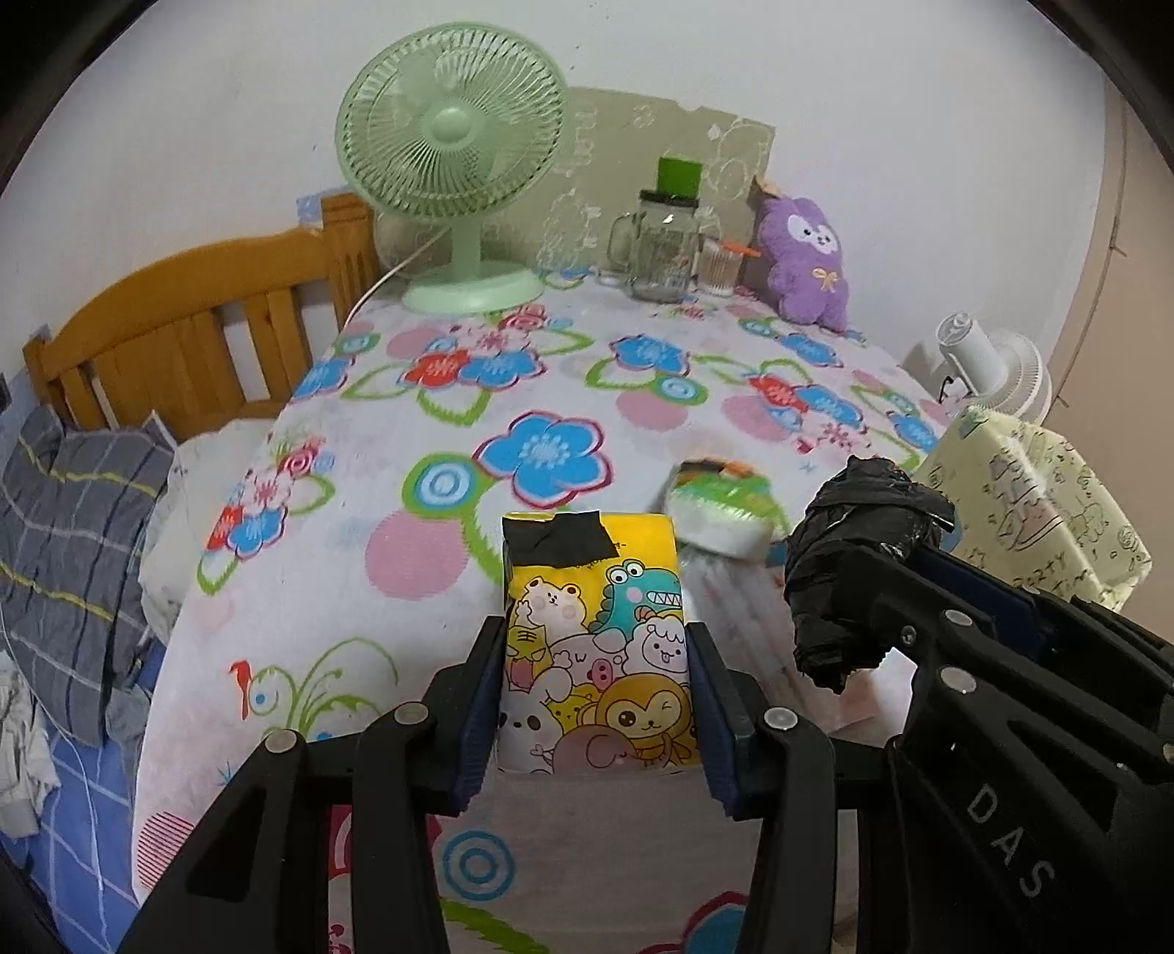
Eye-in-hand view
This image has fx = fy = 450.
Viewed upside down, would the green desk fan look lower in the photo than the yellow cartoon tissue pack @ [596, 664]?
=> Yes.
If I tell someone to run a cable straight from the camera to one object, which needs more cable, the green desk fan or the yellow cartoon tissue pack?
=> The green desk fan.
